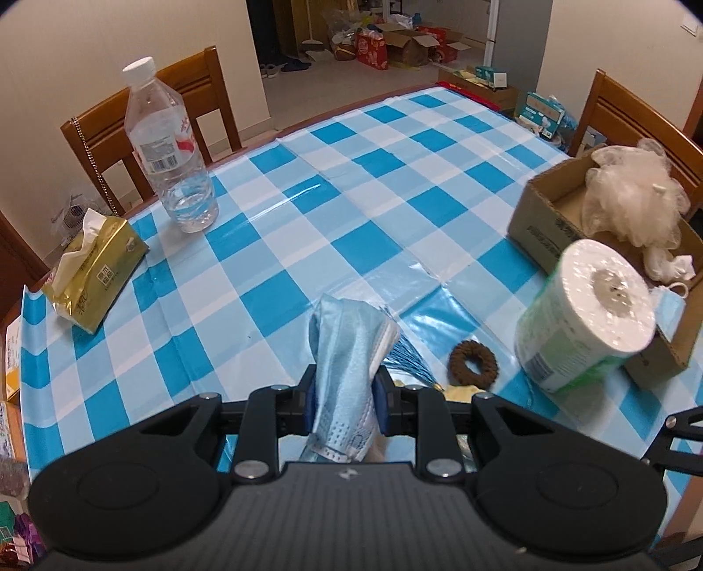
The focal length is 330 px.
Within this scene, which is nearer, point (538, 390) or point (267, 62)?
point (538, 390)

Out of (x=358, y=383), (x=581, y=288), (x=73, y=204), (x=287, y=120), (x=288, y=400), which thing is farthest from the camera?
(x=287, y=120)

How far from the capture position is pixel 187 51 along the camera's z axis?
1251mm

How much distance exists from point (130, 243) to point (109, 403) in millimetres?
190

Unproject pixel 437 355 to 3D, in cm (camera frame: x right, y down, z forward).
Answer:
(7.9, 5.3, 27.9)

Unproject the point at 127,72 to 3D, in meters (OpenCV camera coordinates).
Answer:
(-0.203, -0.205, 0.196)

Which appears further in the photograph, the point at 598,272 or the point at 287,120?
the point at 287,120

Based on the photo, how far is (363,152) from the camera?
44.6 centimetres

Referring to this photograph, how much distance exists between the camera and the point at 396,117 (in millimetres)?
504

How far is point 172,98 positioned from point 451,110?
0.486 m

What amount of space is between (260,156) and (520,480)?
50.7 centimetres

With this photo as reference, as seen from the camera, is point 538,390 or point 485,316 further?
point 485,316

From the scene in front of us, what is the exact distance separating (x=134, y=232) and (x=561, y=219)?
0.472 meters

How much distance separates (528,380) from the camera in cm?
25.7

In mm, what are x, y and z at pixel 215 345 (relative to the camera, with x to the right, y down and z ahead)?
(-127, 49, 294)

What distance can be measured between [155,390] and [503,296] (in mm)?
358

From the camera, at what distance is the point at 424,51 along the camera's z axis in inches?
99.05

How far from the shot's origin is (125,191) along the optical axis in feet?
5.342

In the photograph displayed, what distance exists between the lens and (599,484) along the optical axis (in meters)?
0.043

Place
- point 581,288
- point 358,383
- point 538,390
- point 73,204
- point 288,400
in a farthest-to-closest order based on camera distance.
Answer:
1. point 73,204
2. point 538,390
3. point 581,288
4. point 358,383
5. point 288,400

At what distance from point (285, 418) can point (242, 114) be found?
7.055 ft

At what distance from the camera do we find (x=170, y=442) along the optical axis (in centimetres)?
6.3

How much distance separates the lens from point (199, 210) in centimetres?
35.5
